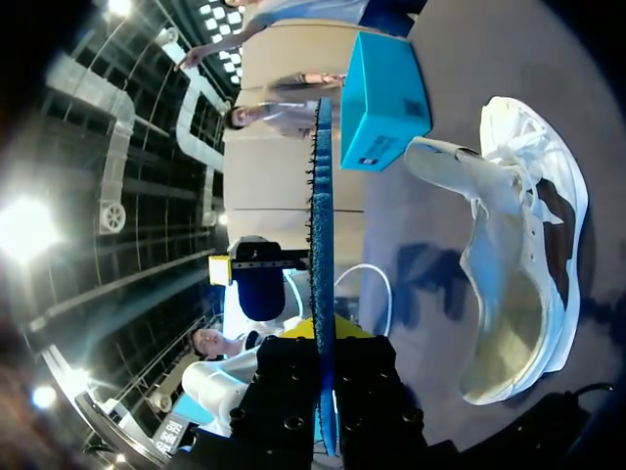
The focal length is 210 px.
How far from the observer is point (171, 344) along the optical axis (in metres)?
3.78

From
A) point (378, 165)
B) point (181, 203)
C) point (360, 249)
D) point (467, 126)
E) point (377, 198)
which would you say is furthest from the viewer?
point (181, 203)

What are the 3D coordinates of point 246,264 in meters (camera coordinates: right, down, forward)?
(-0.103, 0.031, 0.250)

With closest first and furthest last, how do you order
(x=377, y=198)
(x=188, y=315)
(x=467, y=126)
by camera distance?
(x=467, y=126) < (x=377, y=198) < (x=188, y=315)

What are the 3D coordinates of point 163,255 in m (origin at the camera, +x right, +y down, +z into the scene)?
(-3.929, 0.344, 3.816)

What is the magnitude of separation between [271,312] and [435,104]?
47.2cm

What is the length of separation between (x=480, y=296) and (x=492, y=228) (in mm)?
56

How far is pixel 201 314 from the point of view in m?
5.18

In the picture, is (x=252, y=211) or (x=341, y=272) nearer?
(x=252, y=211)

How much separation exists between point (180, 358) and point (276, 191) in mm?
5970

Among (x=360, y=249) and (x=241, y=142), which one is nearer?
(x=241, y=142)

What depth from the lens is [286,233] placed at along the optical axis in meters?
1.97

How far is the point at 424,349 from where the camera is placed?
0.35 m

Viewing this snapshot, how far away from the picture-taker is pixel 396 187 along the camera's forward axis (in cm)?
54.1

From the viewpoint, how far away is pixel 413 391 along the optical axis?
0.35 meters

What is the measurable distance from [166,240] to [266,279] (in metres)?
5.24

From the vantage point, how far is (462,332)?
24.8 cm

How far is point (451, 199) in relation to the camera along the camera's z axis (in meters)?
0.30

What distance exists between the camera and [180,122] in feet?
11.01

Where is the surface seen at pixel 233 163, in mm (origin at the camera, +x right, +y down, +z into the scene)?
(-892, -739, 1720)

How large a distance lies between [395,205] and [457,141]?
295 mm

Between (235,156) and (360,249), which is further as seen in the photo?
(360,249)

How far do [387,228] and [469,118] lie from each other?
42.6 centimetres
